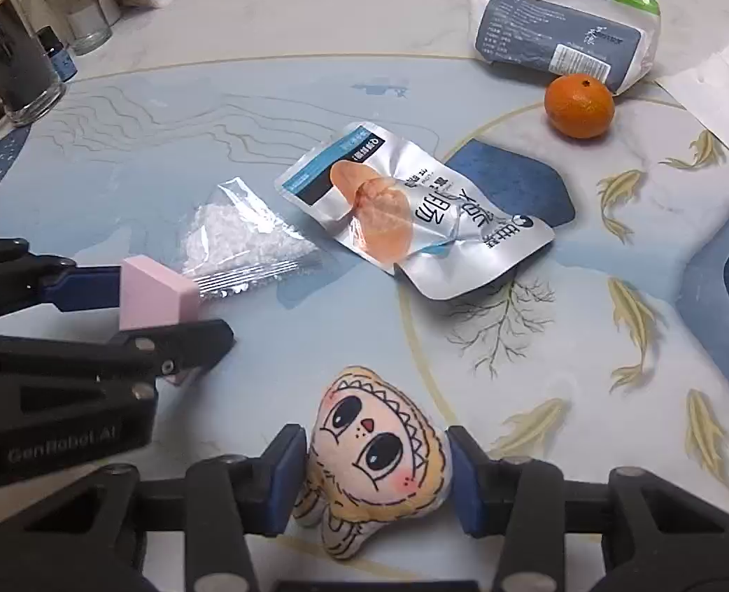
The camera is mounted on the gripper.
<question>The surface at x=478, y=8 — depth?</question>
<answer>11.1 inches</answer>
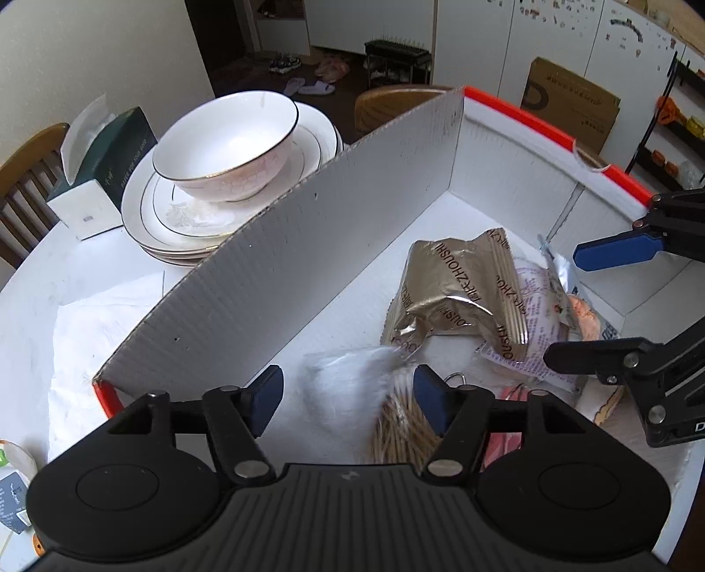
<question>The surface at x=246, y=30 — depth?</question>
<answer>80.1 inches</answer>
